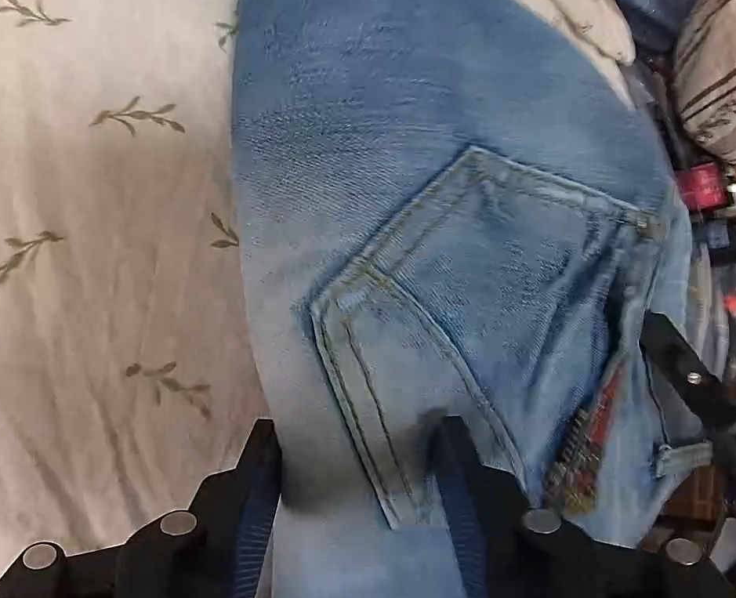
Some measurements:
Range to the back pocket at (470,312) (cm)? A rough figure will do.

12

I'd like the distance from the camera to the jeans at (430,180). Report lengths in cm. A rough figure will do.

12

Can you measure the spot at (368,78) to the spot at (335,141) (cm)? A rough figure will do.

2

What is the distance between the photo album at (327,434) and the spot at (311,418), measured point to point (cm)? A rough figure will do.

no photo album visible

